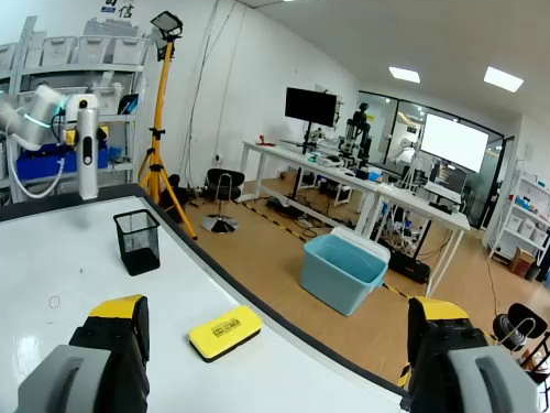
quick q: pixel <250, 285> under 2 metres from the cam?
Yes.
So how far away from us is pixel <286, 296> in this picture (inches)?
~58.8 inches.
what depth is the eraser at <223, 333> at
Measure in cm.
~28.7 centimetres.
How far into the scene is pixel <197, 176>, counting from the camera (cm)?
~290.2 centimetres.
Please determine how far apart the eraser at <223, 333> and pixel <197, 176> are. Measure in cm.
~283.6 centimetres.
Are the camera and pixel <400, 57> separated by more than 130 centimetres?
Yes.
